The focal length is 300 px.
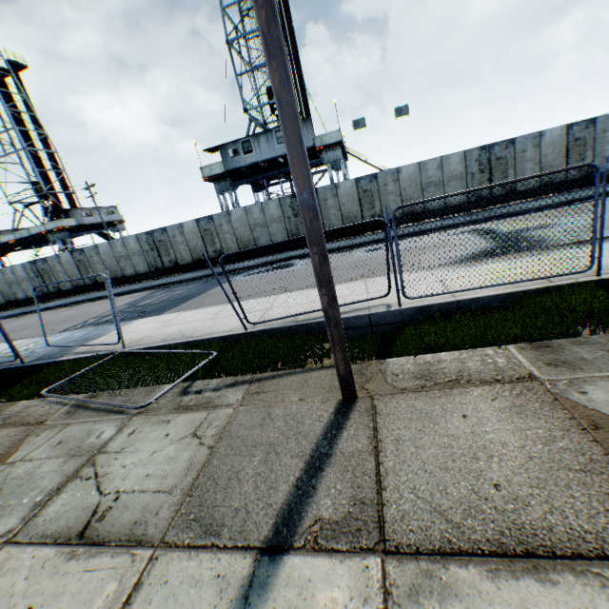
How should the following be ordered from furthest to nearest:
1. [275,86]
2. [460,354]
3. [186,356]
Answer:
[186,356]
[460,354]
[275,86]

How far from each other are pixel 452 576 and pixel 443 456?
1046mm

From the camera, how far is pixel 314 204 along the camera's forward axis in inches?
133

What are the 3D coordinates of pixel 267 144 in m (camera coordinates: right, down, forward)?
(-2.63, -11.49, 21.83)

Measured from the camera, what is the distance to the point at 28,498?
3828 mm

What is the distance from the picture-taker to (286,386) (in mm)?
4859

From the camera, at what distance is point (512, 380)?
382 centimetres

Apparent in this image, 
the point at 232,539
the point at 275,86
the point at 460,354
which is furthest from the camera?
the point at 460,354

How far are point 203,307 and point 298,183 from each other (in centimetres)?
867

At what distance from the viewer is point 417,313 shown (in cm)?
675

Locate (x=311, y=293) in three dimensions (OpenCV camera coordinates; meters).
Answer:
(0.22, -0.34, 9.54)

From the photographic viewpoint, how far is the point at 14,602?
8.66 feet

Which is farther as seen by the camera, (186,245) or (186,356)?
(186,245)

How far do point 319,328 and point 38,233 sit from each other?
4022 centimetres

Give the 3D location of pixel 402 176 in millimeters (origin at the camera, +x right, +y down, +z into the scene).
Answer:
(5802, -7539, 17938)

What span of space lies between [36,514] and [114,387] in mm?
3166

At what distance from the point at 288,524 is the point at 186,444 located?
1.98m

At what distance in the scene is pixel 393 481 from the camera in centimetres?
289

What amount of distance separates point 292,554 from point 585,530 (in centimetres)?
218

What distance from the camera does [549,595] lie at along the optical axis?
1918mm

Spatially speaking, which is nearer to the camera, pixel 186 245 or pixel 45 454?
pixel 45 454

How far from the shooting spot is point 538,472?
2.66 meters

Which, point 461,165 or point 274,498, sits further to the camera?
point 461,165
